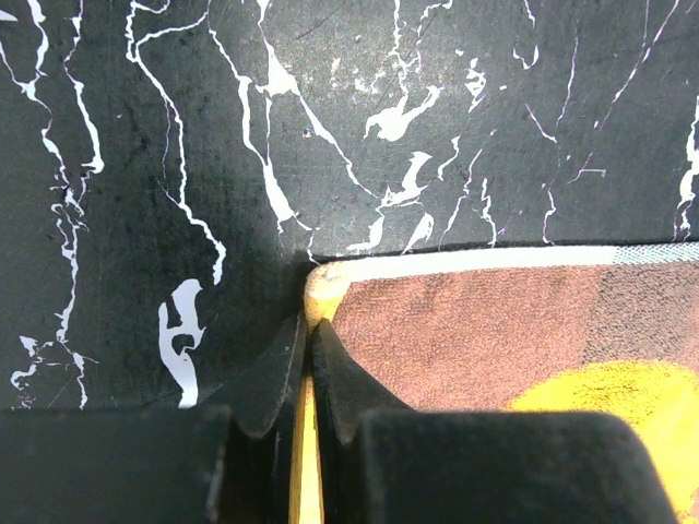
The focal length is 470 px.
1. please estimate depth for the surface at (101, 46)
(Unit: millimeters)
107
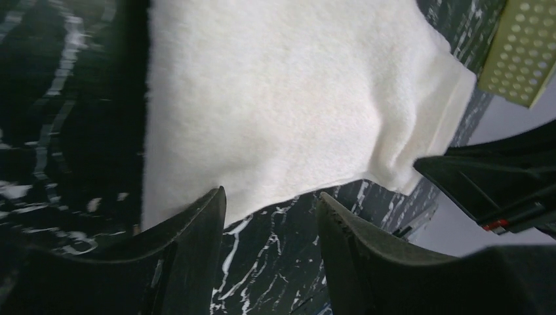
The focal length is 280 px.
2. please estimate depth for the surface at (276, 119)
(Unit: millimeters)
170
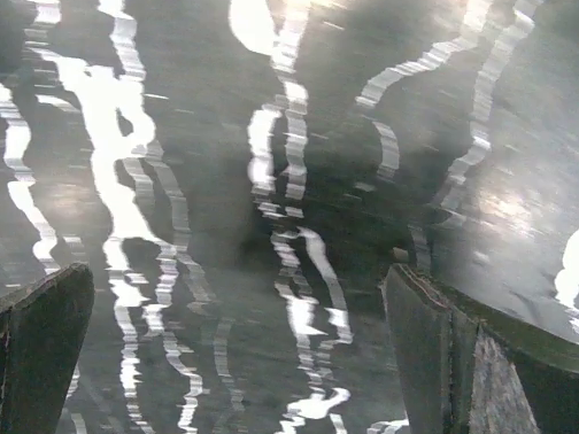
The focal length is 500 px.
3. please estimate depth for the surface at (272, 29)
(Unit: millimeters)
143
